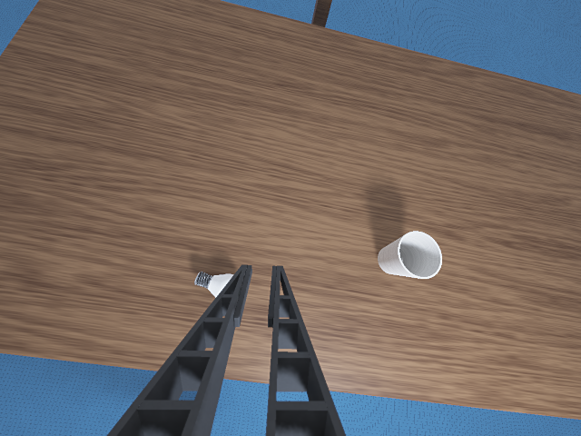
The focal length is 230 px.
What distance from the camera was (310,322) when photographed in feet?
1.47

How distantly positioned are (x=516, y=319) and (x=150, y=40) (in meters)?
1.07

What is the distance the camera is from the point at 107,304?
1.341ft

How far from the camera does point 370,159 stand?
57.1 cm

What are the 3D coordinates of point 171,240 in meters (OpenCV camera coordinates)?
(-0.232, 0.043, 0.454)

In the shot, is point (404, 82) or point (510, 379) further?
point (404, 82)

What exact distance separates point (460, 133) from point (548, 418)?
5.646 ft

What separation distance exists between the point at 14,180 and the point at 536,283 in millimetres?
1120

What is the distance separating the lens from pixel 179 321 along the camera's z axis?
0.42 meters

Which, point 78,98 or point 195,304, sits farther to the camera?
point 78,98

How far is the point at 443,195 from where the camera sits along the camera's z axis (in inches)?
22.49

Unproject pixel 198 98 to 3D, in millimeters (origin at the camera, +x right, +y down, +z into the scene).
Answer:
(-218, -282, 551)

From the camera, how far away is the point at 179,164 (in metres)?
0.50

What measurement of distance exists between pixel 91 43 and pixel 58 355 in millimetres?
668

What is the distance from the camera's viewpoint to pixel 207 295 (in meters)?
0.43

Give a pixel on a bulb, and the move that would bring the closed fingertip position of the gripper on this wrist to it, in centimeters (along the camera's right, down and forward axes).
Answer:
[212,282], offset (-12.0, 8.3, 27.7)

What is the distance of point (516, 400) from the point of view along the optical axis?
46.0cm

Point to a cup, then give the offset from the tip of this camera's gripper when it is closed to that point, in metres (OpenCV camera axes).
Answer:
(412,255), offset (0.267, 0.049, 0.351)

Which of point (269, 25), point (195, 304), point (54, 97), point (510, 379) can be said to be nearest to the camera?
point (195, 304)
